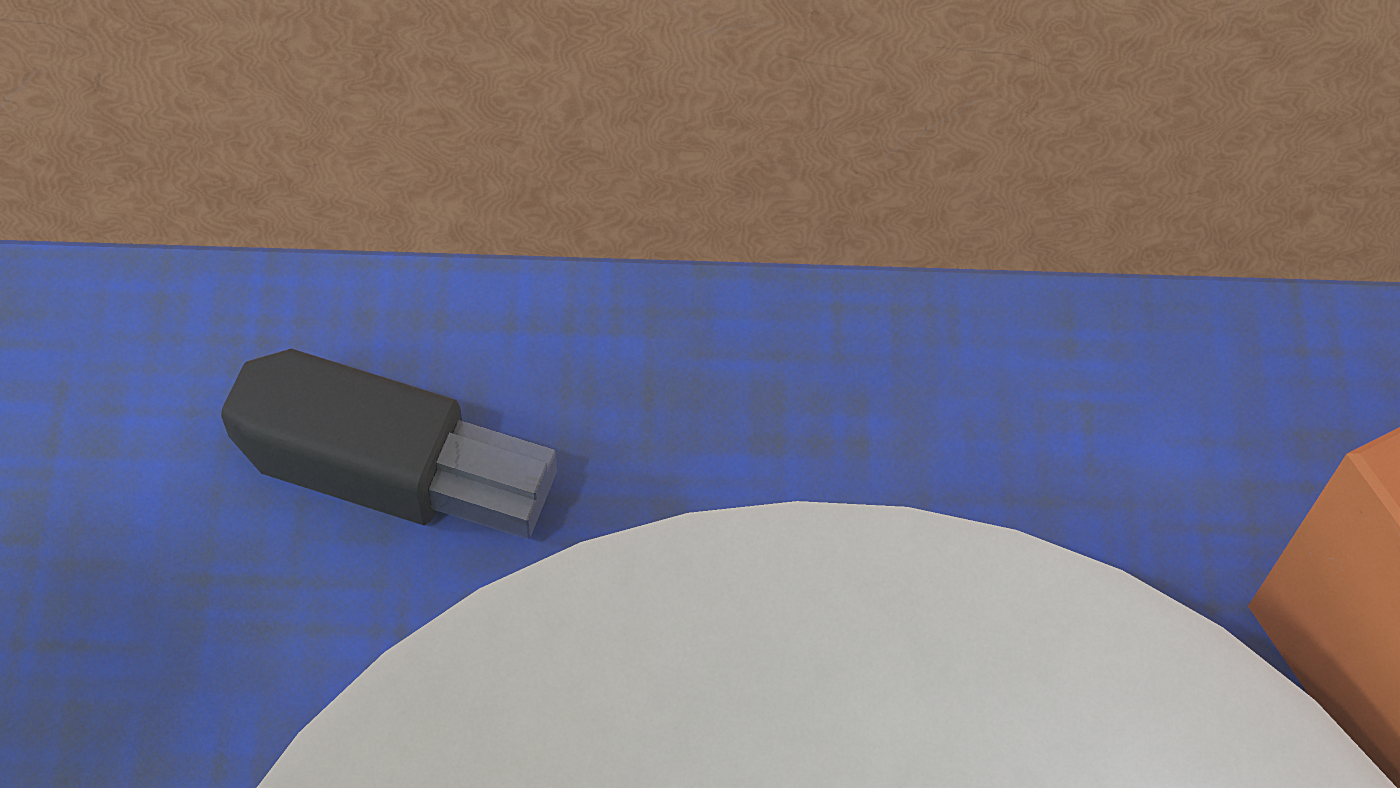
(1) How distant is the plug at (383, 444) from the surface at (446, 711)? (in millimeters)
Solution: 42 mm.
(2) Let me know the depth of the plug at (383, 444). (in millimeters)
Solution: 305 mm.
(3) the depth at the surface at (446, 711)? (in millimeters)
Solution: 283 mm.
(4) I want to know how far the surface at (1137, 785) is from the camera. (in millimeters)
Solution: 288 mm.
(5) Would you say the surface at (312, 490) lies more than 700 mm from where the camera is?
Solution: No.
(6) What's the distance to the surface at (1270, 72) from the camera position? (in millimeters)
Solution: 825 mm.
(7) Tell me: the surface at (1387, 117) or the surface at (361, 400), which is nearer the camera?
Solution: The surface at (361, 400).
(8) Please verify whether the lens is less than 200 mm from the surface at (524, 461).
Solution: No.
